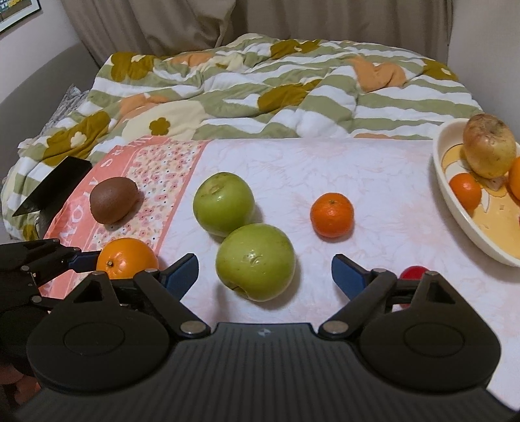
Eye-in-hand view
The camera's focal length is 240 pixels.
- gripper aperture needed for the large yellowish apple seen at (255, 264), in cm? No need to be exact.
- 5 centimeters
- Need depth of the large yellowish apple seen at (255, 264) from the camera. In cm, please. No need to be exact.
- 14 centimeters
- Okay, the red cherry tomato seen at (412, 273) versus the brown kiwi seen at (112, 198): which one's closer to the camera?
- The red cherry tomato
